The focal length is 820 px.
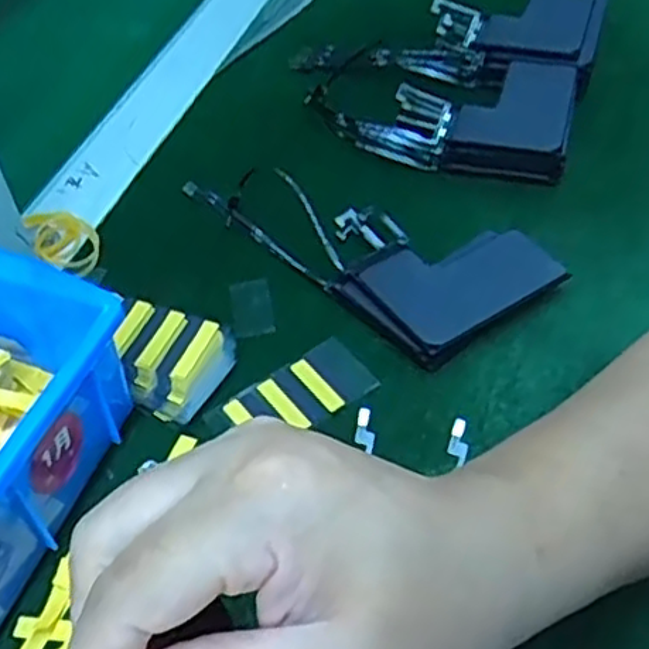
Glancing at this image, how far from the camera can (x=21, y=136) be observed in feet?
6.241

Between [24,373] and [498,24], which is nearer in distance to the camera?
[24,373]

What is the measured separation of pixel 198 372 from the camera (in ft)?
1.108

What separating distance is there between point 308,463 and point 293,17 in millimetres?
433

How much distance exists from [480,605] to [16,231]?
0.266 meters

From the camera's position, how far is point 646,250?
0.388m

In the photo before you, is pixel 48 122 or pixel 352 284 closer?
pixel 352 284

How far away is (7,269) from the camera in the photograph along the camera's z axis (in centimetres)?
30.3

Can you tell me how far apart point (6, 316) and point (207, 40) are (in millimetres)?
287

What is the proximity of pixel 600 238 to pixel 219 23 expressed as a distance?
30.8 cm

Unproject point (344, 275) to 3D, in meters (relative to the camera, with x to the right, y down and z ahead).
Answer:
(0.009, -0.022, 0.370)

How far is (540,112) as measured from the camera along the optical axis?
1.560 feet

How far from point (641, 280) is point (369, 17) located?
0.252m

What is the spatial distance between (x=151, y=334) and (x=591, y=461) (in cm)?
19.9

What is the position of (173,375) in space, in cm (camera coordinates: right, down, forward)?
(-6.1, 2.1, 33.4)

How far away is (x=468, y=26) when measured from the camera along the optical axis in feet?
1.594

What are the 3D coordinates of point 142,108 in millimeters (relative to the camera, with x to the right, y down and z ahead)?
(-106, -125, 482)

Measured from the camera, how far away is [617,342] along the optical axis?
0.361 m

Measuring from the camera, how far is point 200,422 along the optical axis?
334mm

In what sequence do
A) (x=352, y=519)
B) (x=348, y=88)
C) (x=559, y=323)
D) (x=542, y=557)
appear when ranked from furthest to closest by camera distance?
(x=348, y=88), (x=559, y=323), (x=542, y=557), (x=352, y=519)

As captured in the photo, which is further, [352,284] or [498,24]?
[498,24]

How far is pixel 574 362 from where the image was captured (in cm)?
35.0

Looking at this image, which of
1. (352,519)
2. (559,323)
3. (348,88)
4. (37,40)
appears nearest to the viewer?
(352,519)
